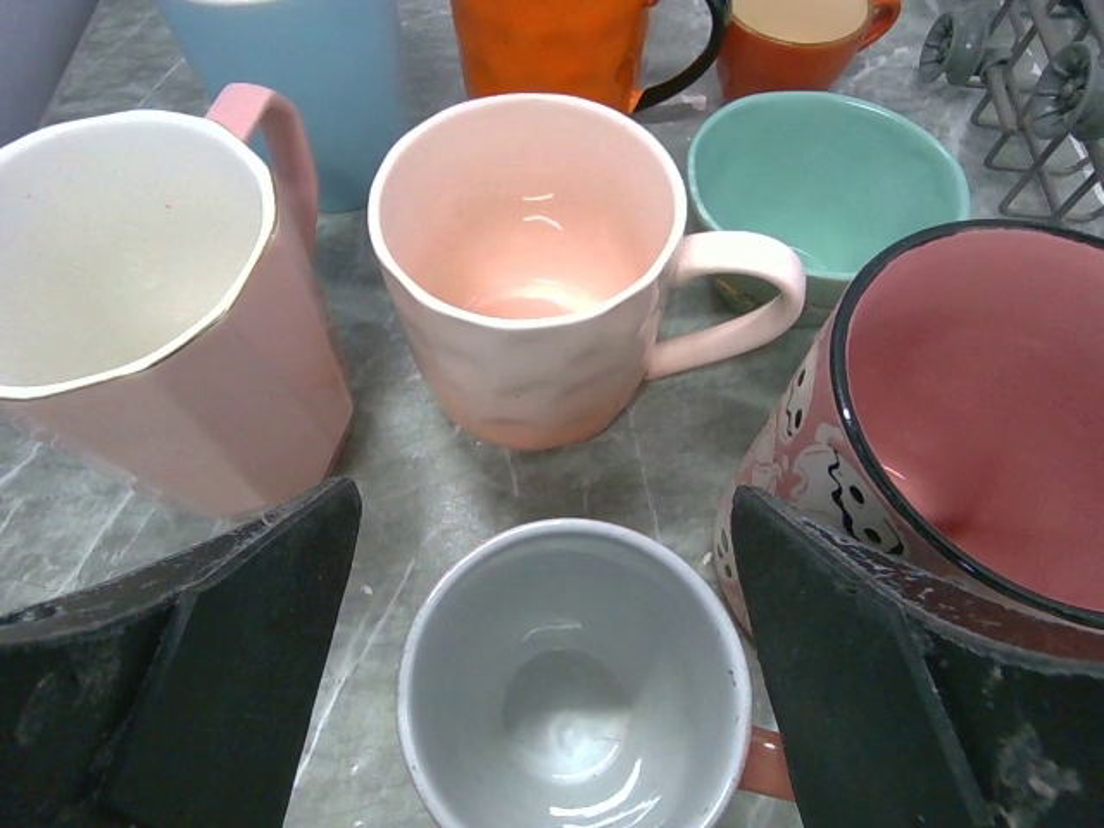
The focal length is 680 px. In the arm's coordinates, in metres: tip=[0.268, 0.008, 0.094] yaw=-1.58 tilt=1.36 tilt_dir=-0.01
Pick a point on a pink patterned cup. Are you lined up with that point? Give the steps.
Pink patterned cup: pixel (934, 430)
Where the gripper would land if lowered straight down: (555, 597)
Offset right in the picture: about 0.116 m
Offset up in the picture: about 0.042 m
Picture right, in the arm's axes = (cos(yaw), sin(yaw)) = (cos(-1.58), sin(-1.58)) = (-0.009, -1.000)
Picture up, in the arm's axes = (-sin(yaw), cos(yaw)) = (1.000, -0.009)
Move = offset right * picture right + offset up * picture up = 0.116 * (-0.009, -1.000) + 0.042 * (1.000, -0.009) = (0.041, -0.116) m
Goal = tip + move = (0.268, 0.008) + (0.041, -0.116) = (0.309, -0.108) m
Length of the move = sqrt(0.041^2 + (-0.116)^2) = 0.123 m
Lined up (within 0.02 m)? 0.123 >= 0.02, so no
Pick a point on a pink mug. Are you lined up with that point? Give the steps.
Pink mug: pixel (156, 361)
Where the gripper would land if lowered straight down: (555, 597)
Offset right in the picture: about -0.081 m
Offset up in the picture: about 0.020 m
Picture right, in the arm's axes = (cos(yaw), sin(yaw)) = (cos(-1.58), sin(-1.58)) = (-0.009, -1.000)
Picture up, in the arm's axes = (-sin(yaw), cos(yaw)) = (1.000, -0.009)
Move = offset right * picture right + offset up * picture up = -0.081 * (-0.009, -1.000) + 0.020 * (1.000, -0.009) = (0.021, 0.081) m
Goal = tip + move = (0.268, 0.008) + (0.021, 0.081) = (0.289, 0.089) m
Length of the move = sqrt(0.021^2 + 0.081^2) = 0.084 m
Lined up (within 0.02 m)? 0.084 >= 0.02, so no
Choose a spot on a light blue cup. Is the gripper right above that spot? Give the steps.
Light blue cup: pixel (328, 52)
Where the gripper would land if lowered straight down: (555, 597)
Offset right in the picture: about -0.079 m
Offset up in the picture: about 0.163 m
Picture right, in the arm's axes = (cos(yaw), sin(yaw)) = (cos(-1.58), sin(-1.58)) = (-0.009, -1.000)
Picture up, in the arm's axes = (-sin(yaw), cos(yaw)) = (1.000, -0.009)
Move = offset right * picture right + offset up * picture up = -0.079 * (-0.009, -1.000) + 0.163 * (1.000, -0.009) = (0.164, 0.078) m
Goal = tip + move = (0.268, 0.008) + (0.164, 0.078) = (0.432, 0.086) m
Length of the move = sqrt(0.164^2 + 0.078^2) = 0.182 m
Lined up (within 0.02 m)? 0.182 >= 0.02, so no
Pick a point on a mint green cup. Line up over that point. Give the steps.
Mint green cup: pixel (830, 173)
Where the gripper would land if lowered straight down: (555, 597)
Offset right in the picture: about 0.106 m
Offset up in the picture: about 0.155 m
Picture right, in the arm's axes = (cos(yaw), sin(yaw)) = (cos(-1.58), sin(-1.58)) = (-0.009, -1.000)
Picture up, in the arm's axes = (-sin(yaw), cos(yaw)) = (1.000, -0.009)
Move = offset right * picture right + offset up * picture up = 0.106 * (-0.009, -1.000) + 0.155 * (1.000, -0.009) = (0.154, -0.107) m
Goal = tip + move = (0.268, 0.008) + (0.154, -0.107) = (0.422, -0.099) m
Length of the move = sqrt(0.154^2 + (-0.107)^2) = 0.188 m
Lined up already (within 0.02 m)? 0.188 >= 0.02, so no
